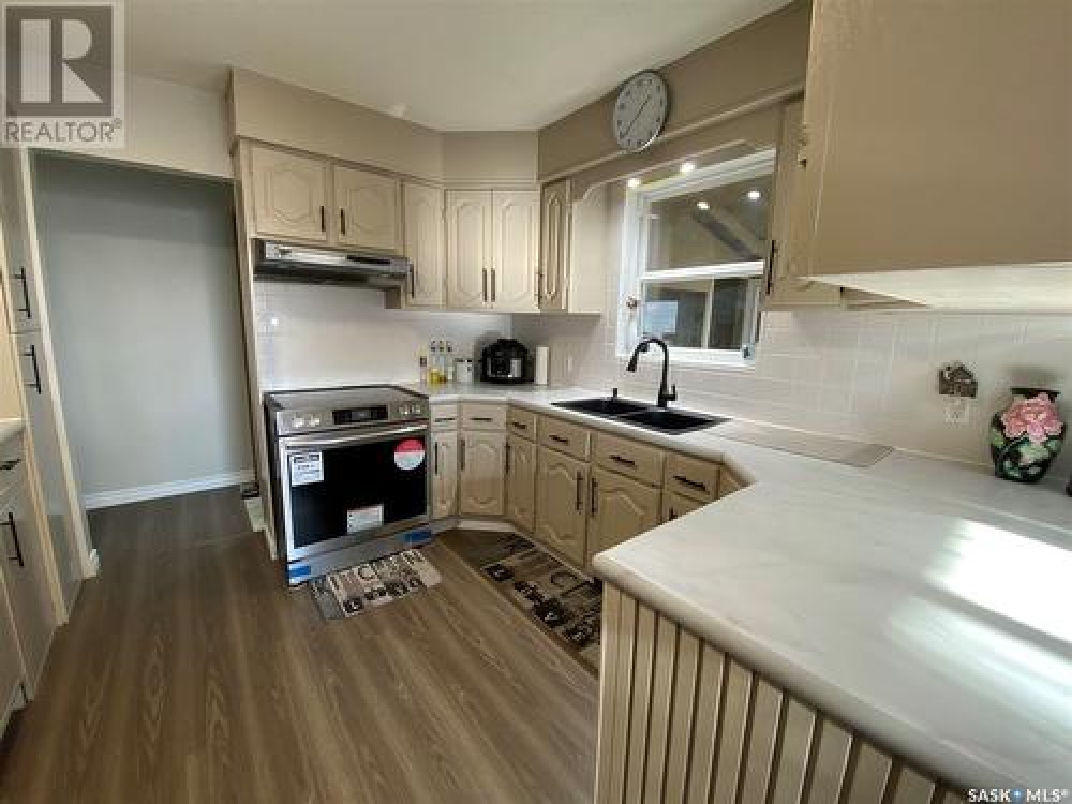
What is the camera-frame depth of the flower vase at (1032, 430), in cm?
126.1
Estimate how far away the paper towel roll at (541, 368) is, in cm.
311.3
